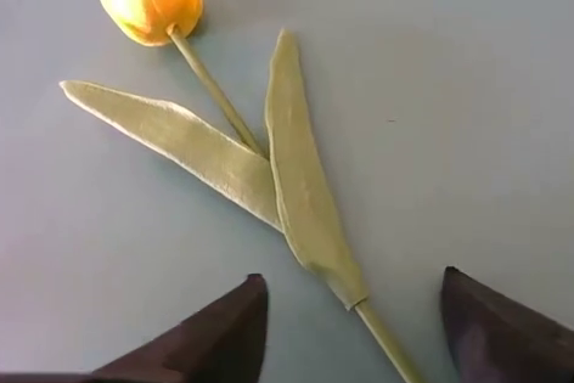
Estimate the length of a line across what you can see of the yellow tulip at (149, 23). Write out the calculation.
Real size: about 2.8 cm
Edge pixels: (116, 23), (197, 23)
Apparent size = 197 - 116 = 81 px
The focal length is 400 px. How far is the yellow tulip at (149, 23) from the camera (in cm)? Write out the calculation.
Distance from the camera = focal length * real size / apparent size = 400 * 2.8 / 81 = 13.8 cm
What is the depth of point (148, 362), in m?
0.060
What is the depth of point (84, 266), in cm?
13.3
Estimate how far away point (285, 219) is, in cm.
11.5
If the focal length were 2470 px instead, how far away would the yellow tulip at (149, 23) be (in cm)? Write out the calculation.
Distance from the camera = focal length * real size / apparent size = 2470 * 2.8 / 81 = 85.4 cm
